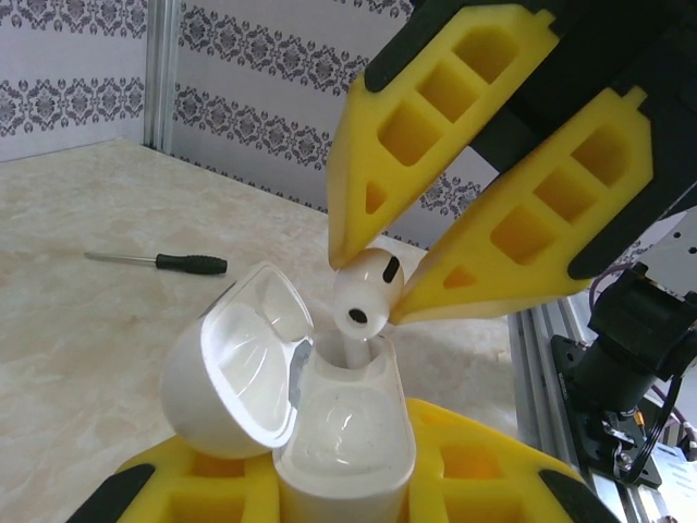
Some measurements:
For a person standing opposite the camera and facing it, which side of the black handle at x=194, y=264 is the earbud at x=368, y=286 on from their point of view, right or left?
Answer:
left
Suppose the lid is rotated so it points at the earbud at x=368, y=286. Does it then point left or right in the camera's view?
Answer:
right
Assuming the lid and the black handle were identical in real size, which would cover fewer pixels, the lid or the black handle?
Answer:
the black handle
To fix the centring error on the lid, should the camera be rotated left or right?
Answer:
left
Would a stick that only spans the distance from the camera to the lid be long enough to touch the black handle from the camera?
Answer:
no
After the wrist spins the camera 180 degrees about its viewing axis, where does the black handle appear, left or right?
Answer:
right
